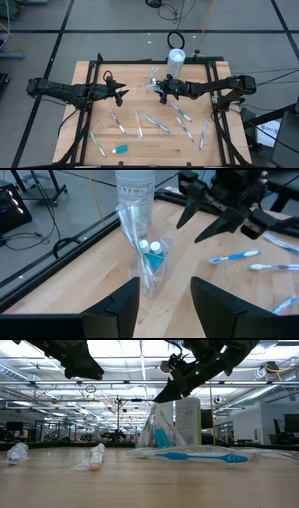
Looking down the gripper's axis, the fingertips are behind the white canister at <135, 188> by 321 millimeters.
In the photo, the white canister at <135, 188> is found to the left of the gripper.
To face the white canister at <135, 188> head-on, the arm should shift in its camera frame up.
